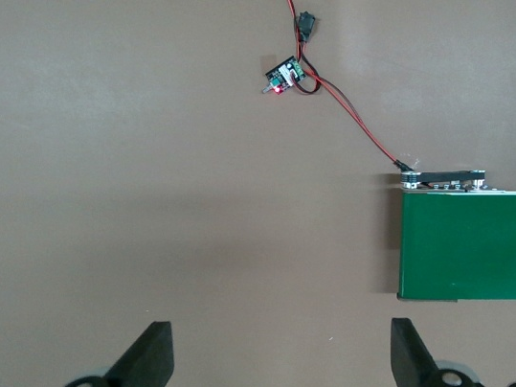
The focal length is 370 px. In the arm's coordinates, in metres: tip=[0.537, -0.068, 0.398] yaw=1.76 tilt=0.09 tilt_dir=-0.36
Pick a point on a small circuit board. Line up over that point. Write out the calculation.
Small circuit board: at (281, 78)
Spot straight below the gripper: (312, 186)
Offset right in the image ≈ -0.042 m
Offset up in the image ≈ 0.160 m
Image right, in the arm's axes = (cos(yaw), sin(yaw)) = (cos(1.76), sin(1.76)) = (-0.188, 0.982)
Image up, in the arm's axes = (-sin(yaw), cos(yaw)) = (-0.982, -0.188)
Move = offset right × image right + offset up × image up = -0.042 × (-0.188, 0.982) + 0.160 × (-0.982, -0.188) = (-0.149, -0.071) m
New position = tip + move = (0.537, -0.068) + (-0.149, -0.071) = (0.388, -0.139) m
Length of the move = √((-0.149)² + (-0.071)²) = 0.165 m
Lined up before moving (within 0.02 m)? 0.165 ≥ 0.02, so no
